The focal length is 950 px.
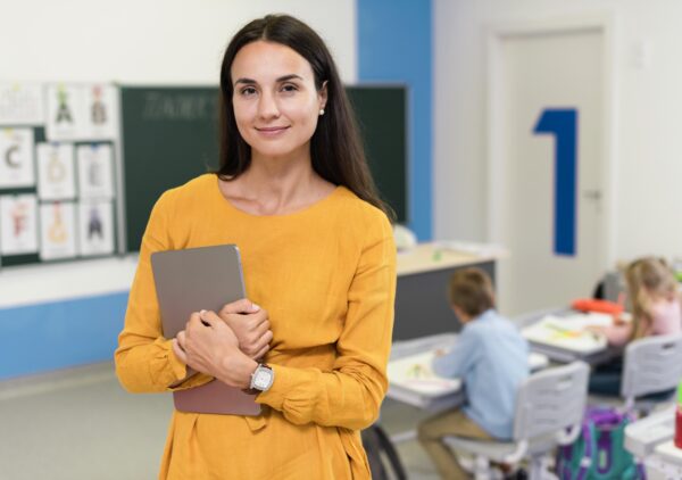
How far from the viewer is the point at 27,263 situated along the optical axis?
5395 millimetres

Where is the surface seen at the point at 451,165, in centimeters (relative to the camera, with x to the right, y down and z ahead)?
(87, -59, 747)

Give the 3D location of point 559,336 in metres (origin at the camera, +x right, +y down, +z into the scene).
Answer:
(0.95, 0.42, 4.14)

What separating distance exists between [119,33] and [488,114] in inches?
112

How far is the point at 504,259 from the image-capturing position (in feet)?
23.7

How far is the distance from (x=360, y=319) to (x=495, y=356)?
217cm

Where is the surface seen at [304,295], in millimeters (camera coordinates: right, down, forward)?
(-53, 79, 1368)

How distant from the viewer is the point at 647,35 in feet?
19.8

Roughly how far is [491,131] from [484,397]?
390cm

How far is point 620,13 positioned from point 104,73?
329 cm

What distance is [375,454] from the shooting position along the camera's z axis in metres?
3.60

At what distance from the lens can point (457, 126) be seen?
24.3 feet

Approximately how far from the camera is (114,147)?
5.67 metres

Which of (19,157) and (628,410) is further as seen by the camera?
(19,157)

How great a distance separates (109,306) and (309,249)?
443 centimetres

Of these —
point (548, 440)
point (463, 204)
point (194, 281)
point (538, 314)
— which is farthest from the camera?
point (463, 204)

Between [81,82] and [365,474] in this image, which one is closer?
[365,474]

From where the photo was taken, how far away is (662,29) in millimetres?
5949

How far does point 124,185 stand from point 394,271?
452cm

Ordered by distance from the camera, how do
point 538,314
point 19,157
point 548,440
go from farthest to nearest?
point 19,157, point 538,314, point 548,440

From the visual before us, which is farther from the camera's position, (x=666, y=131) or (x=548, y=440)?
(x=666, y=131)

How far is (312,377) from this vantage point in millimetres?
1312

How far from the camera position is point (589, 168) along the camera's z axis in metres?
6.56
